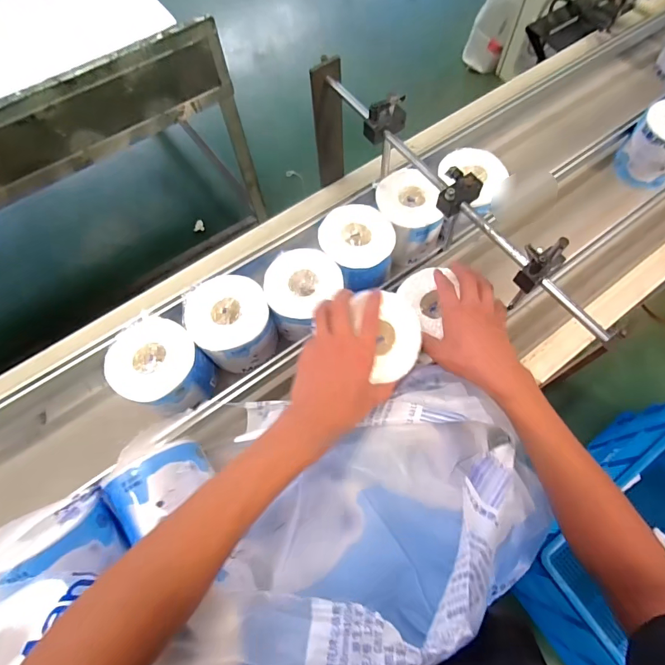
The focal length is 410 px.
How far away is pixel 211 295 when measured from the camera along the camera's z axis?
0.589 m

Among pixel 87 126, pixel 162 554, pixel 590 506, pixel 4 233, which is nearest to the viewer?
pixel 162 554

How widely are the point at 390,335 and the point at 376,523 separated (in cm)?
21.9

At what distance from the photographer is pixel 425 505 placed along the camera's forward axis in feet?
1.457

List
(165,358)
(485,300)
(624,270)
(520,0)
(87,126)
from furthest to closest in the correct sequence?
(520,0)
(87,126)
(624,270)
(165,358)
(485,300)

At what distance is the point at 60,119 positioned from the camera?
102.9 centimetres

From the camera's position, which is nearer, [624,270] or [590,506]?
[590,506]

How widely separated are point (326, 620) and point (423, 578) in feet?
0.548

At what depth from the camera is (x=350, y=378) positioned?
0.426 meters

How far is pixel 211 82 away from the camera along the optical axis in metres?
1.173

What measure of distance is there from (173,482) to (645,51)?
4.263 feet

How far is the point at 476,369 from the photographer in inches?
17.90

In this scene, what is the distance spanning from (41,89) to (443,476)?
3.758 feet

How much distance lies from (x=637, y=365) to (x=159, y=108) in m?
1.989

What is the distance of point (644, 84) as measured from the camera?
0.908m

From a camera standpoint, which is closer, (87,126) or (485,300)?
(485,300)

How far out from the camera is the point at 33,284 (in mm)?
1998

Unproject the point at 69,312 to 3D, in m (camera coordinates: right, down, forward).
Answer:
(-1.298, -0.091, 2.143)

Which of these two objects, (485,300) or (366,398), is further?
(485,300)

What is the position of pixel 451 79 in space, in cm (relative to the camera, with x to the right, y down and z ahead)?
(67.5, -141.3, 235.3)

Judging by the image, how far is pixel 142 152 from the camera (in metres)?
2.159

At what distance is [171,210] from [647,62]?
219.4 cm

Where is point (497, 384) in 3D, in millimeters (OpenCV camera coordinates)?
(184, 59, 439)
